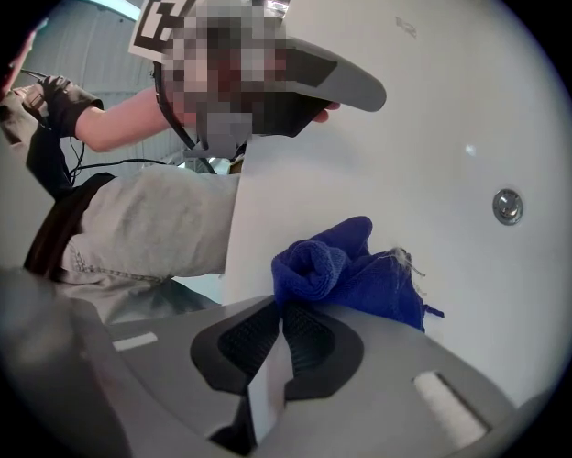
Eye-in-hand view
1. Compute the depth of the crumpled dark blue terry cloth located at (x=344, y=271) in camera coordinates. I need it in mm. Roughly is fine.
97 mm
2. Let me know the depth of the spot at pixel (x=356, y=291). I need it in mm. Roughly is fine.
90 mm
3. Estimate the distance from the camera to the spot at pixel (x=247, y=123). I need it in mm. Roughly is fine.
94 mm
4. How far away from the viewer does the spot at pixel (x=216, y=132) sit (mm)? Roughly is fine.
96 mm
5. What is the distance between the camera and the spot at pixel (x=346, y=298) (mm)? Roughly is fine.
89 mm
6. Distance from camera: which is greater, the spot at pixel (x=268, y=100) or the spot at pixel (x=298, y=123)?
The spot at pixel (x=298, y=123)
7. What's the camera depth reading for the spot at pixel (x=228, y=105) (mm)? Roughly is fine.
76 mm
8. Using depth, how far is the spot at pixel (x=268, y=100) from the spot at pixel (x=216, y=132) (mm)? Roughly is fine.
52 mm
